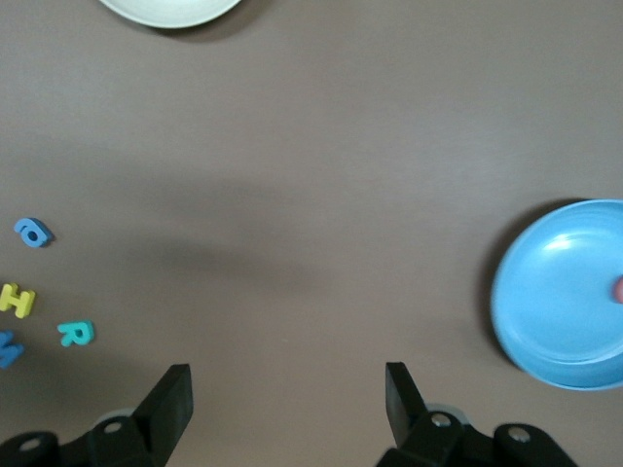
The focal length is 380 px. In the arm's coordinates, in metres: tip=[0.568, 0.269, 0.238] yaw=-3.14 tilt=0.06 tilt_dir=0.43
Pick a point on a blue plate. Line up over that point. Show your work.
Blue plate: at (557, 310)
Where the gripper would land: (313, 259)
Offset right in the image ≈ 0.256 m
Offset up in the image ≈ -0.054 m
Image right, in the arm's axes = (cos(yaw), sin(yaw)) = (cos(-3.14), sin(-3.14)) = (-1.000, -0.002)
Image up, in the arm's axes = (-sin(yaw), cos(yaw)) = (0.002, -1.000)
Move = offset right × image right + offset up × image up = 0.256 × (-1.000, -0.002) + (-0.054) × (0.002, -1.000) = (-0.256, 0.053) m
New position = tip + move = (0.568, 0.269) + (-0.256, 0.053) = (0.312, 0.322) m
Distance to move = √((-0.256)² + 0.053²) = 0.261 m
Already lined up (within 0.02 m)? 0.261 ≥ 0.02, so no
